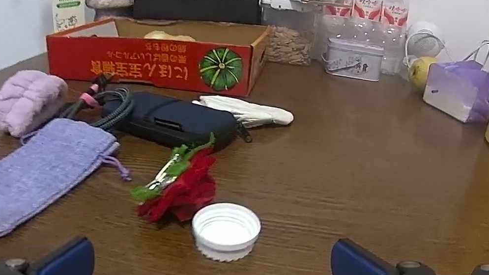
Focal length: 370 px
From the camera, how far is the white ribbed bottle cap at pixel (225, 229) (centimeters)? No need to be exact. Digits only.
22

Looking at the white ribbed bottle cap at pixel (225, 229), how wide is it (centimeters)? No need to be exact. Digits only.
4

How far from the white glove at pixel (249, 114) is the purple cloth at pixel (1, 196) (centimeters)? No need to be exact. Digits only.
25

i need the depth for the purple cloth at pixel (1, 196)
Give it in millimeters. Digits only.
248

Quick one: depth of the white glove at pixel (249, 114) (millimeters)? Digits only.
378

